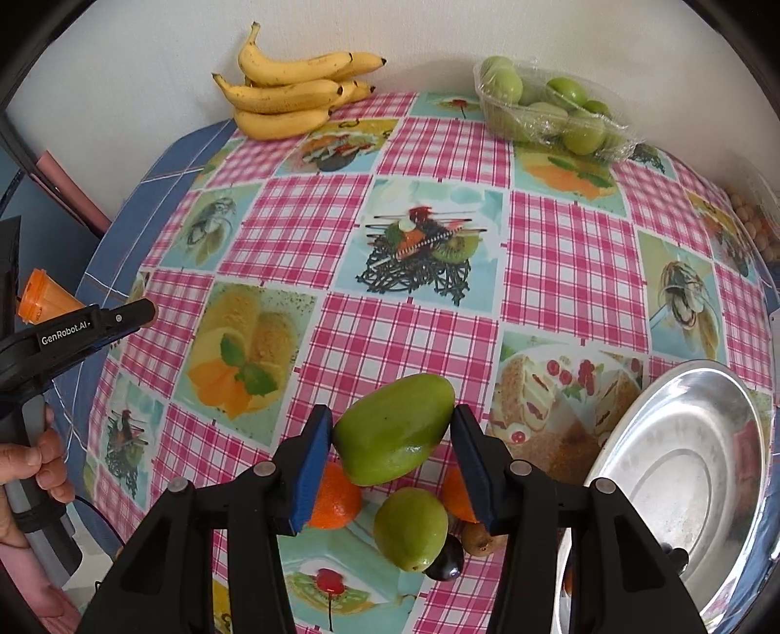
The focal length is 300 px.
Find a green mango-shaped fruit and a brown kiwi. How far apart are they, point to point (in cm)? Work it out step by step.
Green mango-shaped fruit: at (388, 432), depth ≈ 10.8 cm
Brown kiwi: at (477, 542), depth ≈ 12.6 cm
Gap across the image ≈ 8.8 cm
Depth gap = 12.6 - 10.8 = 1.8 cm
Total distance = sqrt(gap across the image^2 + depth gap^2) = sqrt(8.8^2 + 1.8^2) = 9.0 cm
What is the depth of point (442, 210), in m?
0.227
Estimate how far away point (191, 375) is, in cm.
21.7
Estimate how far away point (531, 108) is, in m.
0.196
